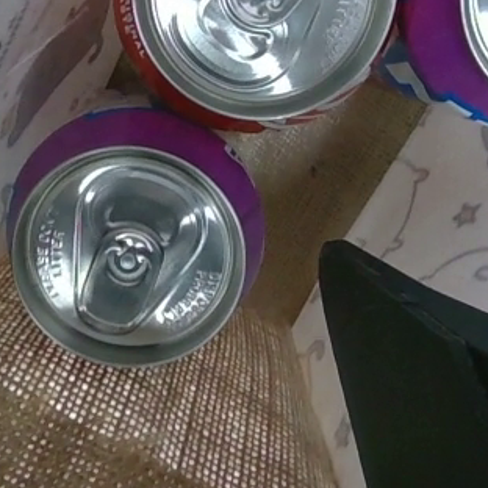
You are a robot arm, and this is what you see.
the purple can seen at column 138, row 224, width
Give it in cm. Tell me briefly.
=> Just about 6.0 centimetres.
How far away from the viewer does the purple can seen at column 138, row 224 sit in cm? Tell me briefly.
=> It's roughly 13.8 centimetres from the lens.
